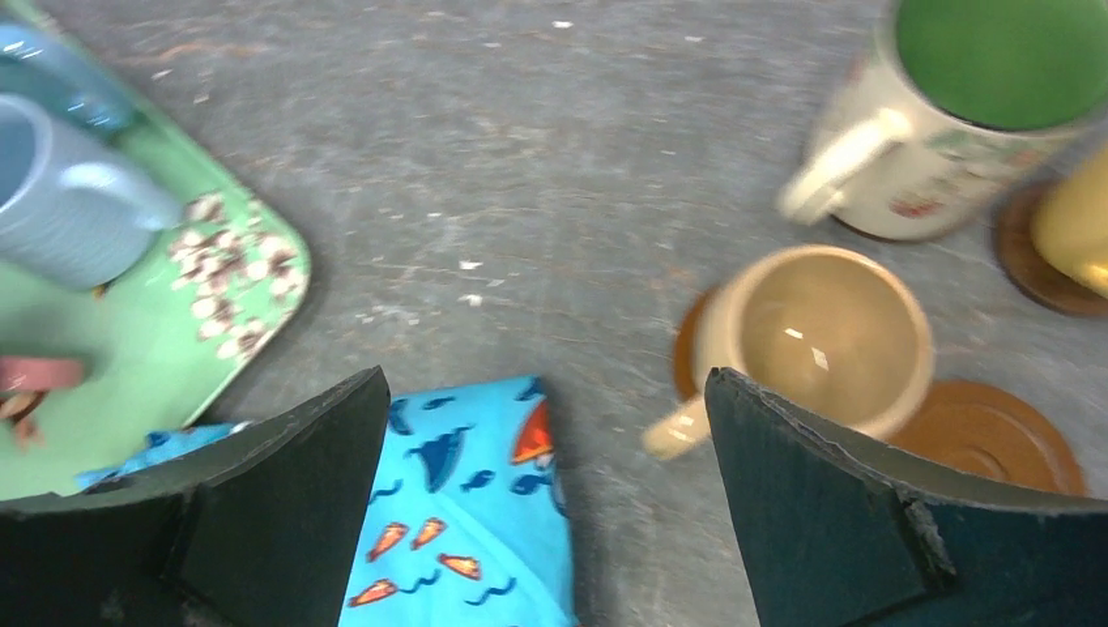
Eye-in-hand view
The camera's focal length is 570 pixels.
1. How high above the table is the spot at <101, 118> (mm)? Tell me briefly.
Its height is 38 mm.
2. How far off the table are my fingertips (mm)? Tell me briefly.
The tips are 194 mm up.
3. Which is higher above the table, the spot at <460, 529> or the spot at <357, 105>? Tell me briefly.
It's the spot at <460, 529>.
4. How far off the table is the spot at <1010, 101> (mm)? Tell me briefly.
It's 75 mm up.
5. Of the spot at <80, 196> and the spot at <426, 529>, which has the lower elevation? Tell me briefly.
The spot at <426, 529> is lower.
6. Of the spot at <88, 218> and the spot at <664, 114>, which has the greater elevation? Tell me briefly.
It's the spot at <88, 218>.
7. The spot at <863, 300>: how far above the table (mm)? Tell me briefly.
It's 81 mm up.
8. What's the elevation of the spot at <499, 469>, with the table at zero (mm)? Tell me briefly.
Its height is 44 mm.
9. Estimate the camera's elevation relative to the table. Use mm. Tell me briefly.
The camera is at 342 mm.
